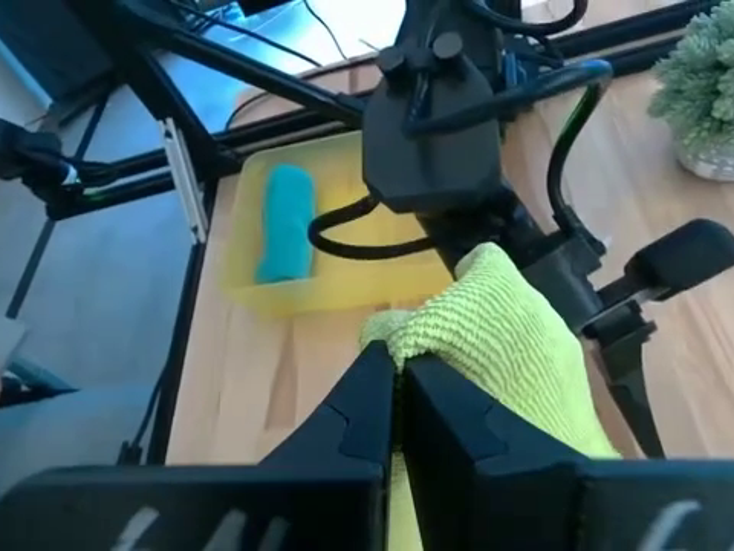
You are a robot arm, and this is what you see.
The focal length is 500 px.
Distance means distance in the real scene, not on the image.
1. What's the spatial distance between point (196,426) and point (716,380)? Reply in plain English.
My estimate is 44.0 cm.
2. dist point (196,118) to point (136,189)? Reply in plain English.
Close to 15.4 cm.
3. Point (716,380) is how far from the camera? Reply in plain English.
Roughly 37.0 cm from the viewpoint.
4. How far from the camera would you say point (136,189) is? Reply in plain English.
It's 67.6 cm away.
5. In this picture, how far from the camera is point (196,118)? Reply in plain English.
Around 59.9 cm.
